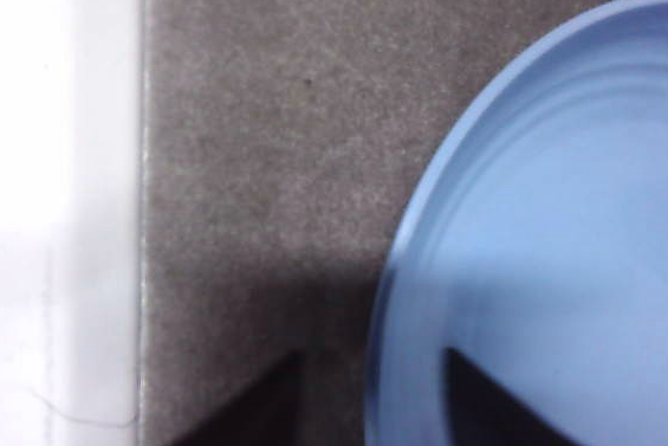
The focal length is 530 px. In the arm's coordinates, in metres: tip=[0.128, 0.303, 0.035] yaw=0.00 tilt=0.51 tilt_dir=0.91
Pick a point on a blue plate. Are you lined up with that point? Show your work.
Blue plate: at (566, 246)
Going straight down, the gripper lands at: (355, 354)
Offset right in the image ≈ 0.058 m
Offset up in the image ≈ 0.029 m
Image right, in the arm's axes = (cos(yaw), sin(yaw)) = (cos(0.00), sin(0.00)) = (1.000, 0.000)
Image up, in the arm's axes = (-sin(yaw), cos(yaw)) = (0.000, 1.000)
Move = offset right · image right + offset up · image up = 0.058 · (1.000, 0.000) + 0.029 · (0.000, 1.000) = (0.058, 0.029) m
New position = tip + move = (0.128, 0.303) + (0.058, 0.029) = (0.186, 0.332) m
Length of the move = √(0.058² + 0.029²) = 0.065 m
Lined up (within 0.02 m)? 0.065 ≥ 0.02, so no
